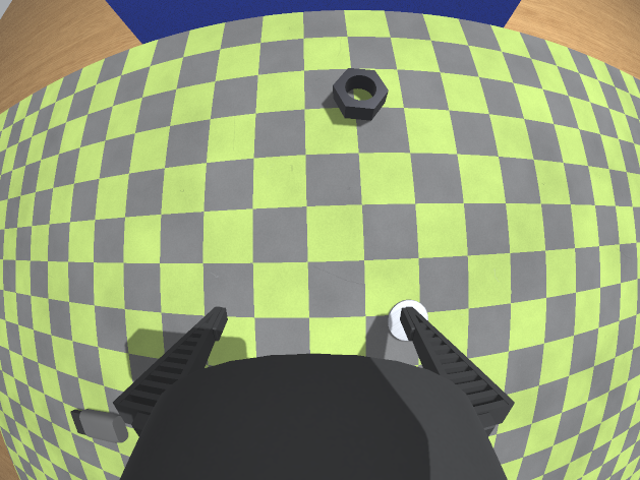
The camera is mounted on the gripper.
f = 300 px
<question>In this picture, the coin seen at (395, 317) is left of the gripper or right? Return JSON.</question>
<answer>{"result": "right"}</answer>
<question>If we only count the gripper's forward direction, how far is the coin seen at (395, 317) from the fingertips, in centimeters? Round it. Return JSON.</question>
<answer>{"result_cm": 1}</answer>
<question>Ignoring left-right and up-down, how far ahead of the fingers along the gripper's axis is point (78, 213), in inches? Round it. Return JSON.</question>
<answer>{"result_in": 2}</answer>
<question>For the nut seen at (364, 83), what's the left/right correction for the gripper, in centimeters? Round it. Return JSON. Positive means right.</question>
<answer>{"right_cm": 3}</answer>
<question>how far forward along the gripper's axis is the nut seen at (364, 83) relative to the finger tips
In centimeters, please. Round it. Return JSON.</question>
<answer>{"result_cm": 6}</answer>
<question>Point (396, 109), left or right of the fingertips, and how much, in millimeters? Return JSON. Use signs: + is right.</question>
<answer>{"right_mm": 47}</answer>
